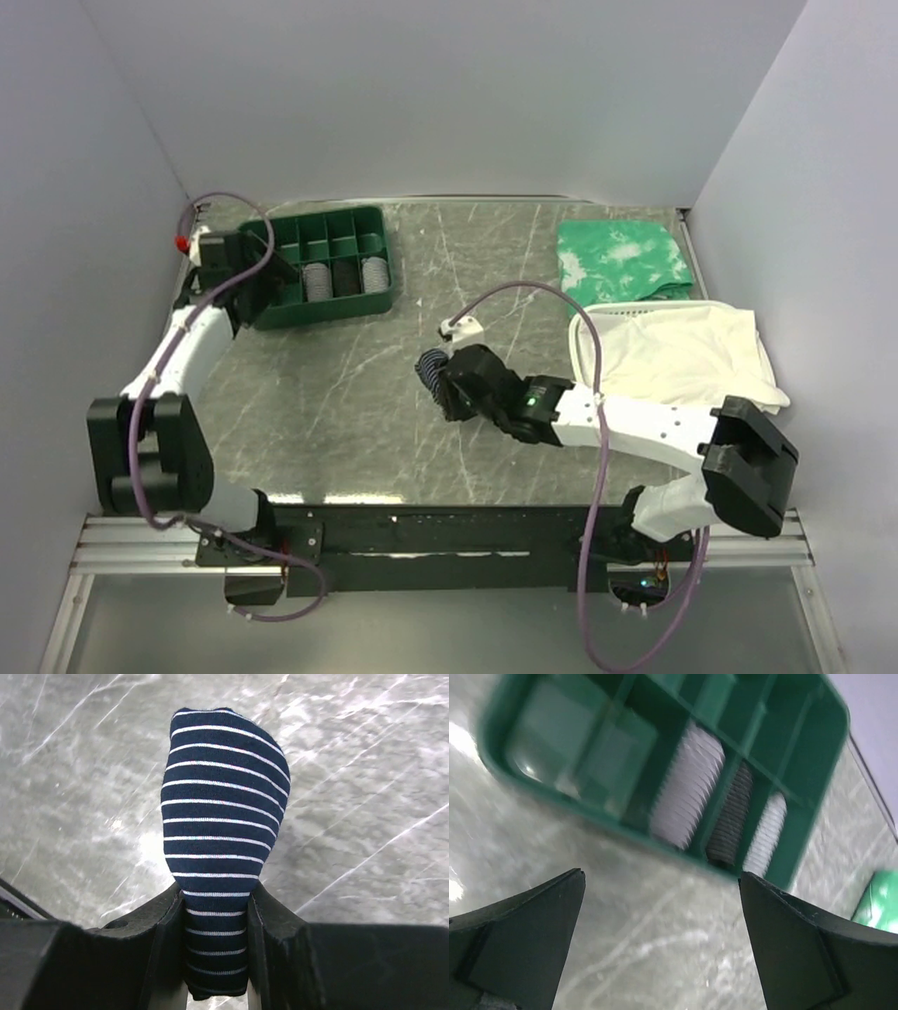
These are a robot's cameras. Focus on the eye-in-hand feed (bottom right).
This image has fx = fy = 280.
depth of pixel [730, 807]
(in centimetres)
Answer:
Pixel [730, 807] sits about 27.6 centimetres away.
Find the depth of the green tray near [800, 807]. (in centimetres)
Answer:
It's 32.3 centimetres away.
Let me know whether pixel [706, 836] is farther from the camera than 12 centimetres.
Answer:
yep
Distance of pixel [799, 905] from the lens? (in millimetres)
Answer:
Roughly 94 millimetres from the viewpoint.
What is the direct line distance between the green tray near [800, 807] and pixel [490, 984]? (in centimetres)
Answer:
Around 33.0 centimetres, point to point.
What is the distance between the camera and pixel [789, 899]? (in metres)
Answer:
It's 0.102 metres away.
